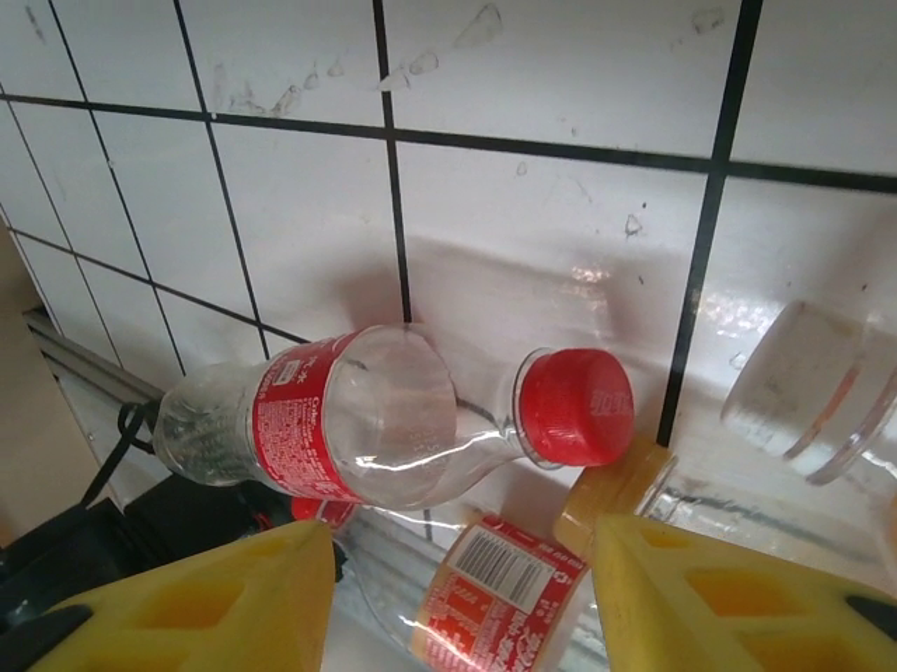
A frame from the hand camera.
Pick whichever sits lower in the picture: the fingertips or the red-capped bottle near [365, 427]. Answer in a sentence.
In the picture, the fingertips appear lower than the red-capped bottle near [365, 427].
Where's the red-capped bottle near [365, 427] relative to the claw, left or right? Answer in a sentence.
Relative to the end effector, the red-capped bottle near [365, 427] falls on the left.
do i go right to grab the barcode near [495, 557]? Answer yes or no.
Yes
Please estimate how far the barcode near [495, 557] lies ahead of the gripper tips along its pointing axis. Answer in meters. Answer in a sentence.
Along where the gripper points, the separation between its tips and the barcode near [495, 557] is 0.08 meters.
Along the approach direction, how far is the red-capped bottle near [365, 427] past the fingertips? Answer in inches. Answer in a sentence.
The red-capped bottle near [365, 427] lies ahead of the gripper tips, along the gripper axis, by 3 inches.
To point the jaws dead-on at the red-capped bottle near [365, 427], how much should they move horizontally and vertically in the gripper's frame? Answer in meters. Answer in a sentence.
In the gripper's own frame, pointing the fingers straight at the red-capped bottle near [365, 427] calls for a shift of 0.03 meters to the left and 0.03 meters down.
